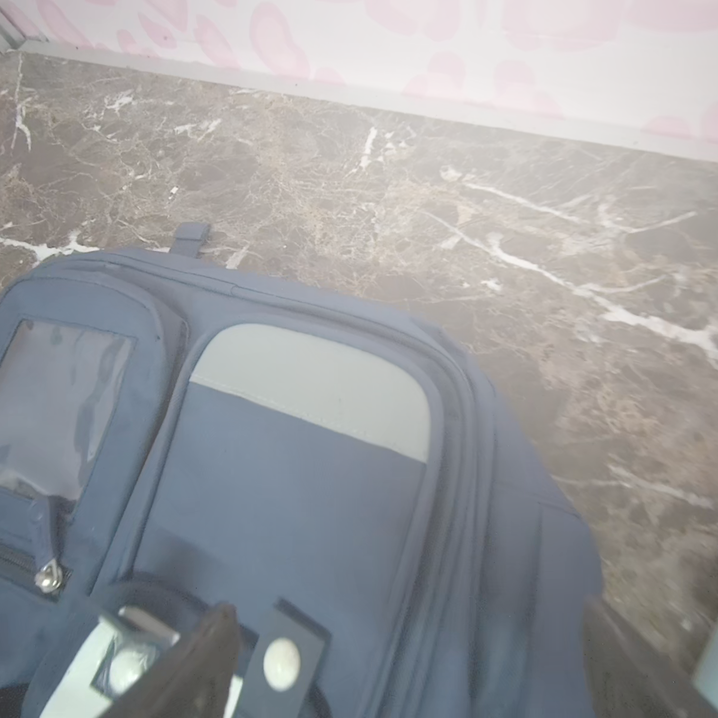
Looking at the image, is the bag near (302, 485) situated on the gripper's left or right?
Left.

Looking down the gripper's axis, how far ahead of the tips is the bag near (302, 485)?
6.1 cm.

